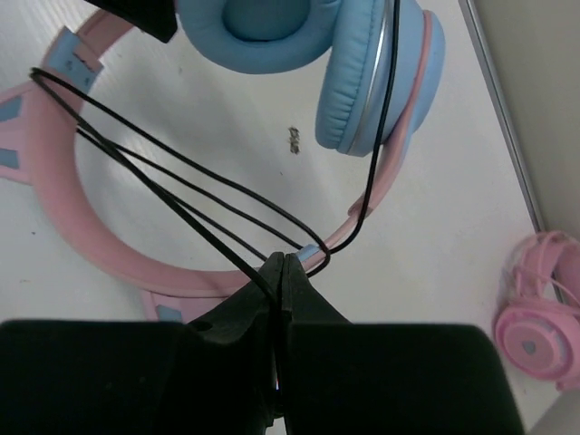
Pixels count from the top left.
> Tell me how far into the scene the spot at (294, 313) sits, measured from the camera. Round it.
3 in
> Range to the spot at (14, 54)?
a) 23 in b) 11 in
b) 11 in
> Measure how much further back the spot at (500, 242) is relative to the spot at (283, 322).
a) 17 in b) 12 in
a) 17 in
